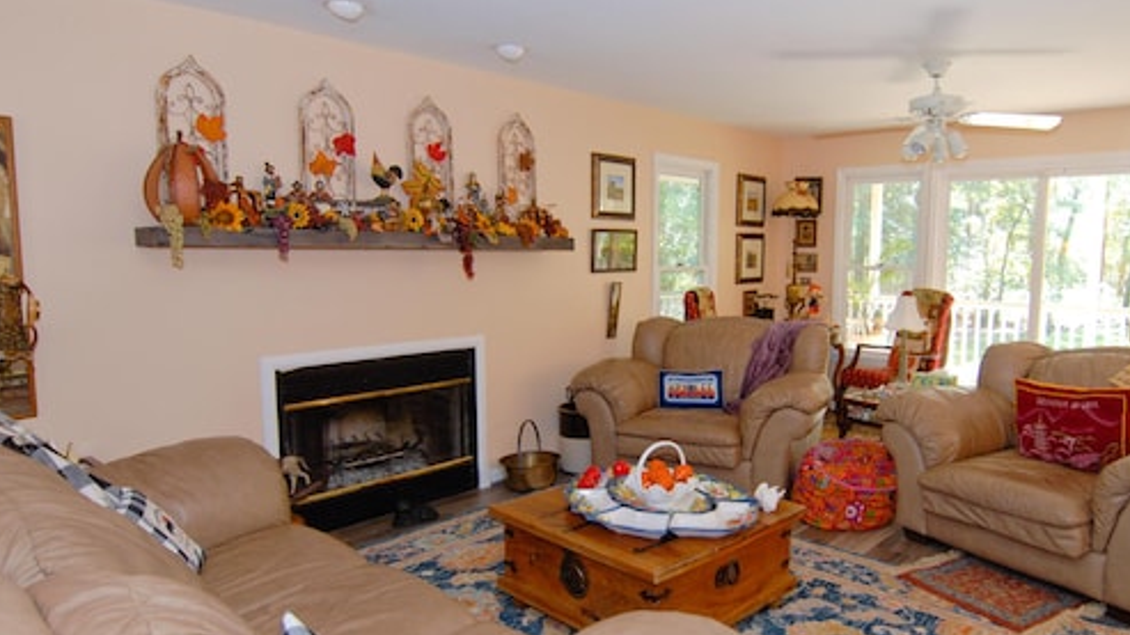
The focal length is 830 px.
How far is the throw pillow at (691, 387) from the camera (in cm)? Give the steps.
Opposite edges: (658, 389), (723, 389)
Actual size ≈ 37.8 cm
Size in the image = 723 − 658 = 65 px
Distance = focal length × actual size / size in the image = 830 × 37.8 / 65 = 482.7 cm
